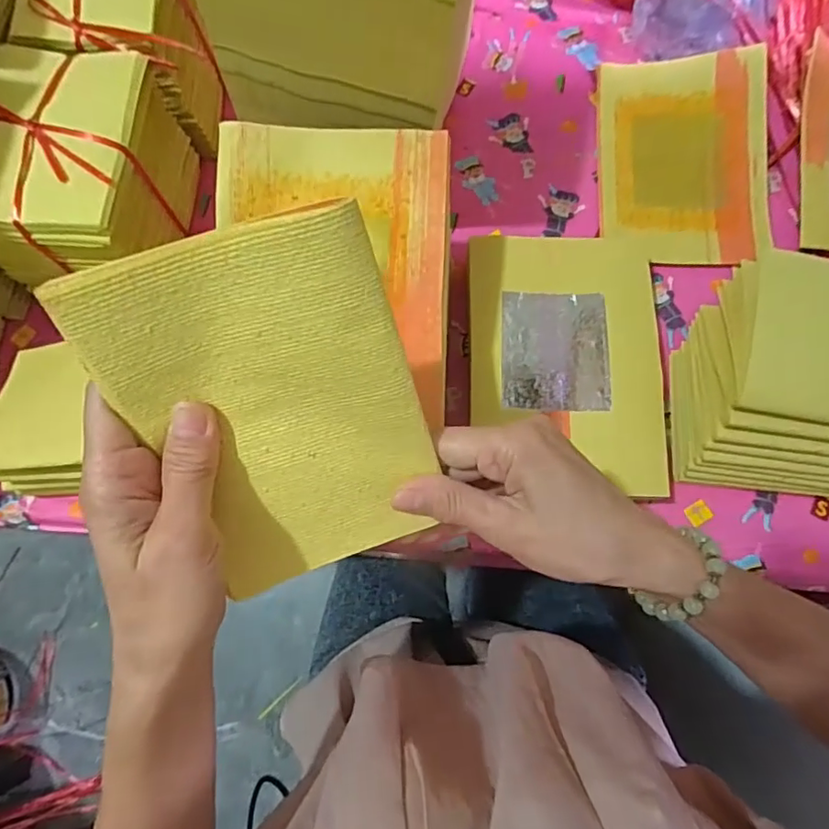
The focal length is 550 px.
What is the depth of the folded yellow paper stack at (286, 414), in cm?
23.7
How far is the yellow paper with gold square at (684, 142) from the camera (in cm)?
55.4
